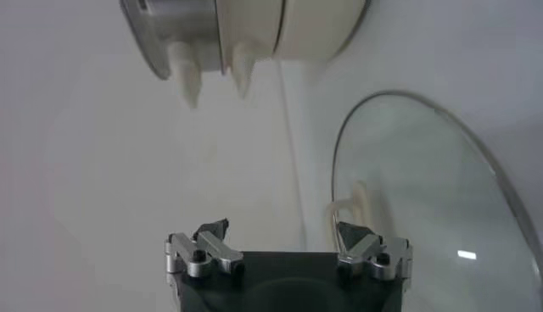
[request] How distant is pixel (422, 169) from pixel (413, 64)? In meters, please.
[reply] The distance is about 0.087 m.
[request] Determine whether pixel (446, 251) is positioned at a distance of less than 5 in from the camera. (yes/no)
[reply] No
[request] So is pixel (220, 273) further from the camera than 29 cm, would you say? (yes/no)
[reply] No
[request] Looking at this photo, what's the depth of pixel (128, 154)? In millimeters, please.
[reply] Roughly 580 mm.
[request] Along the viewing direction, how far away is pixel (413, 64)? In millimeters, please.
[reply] 226 mm, roughly.
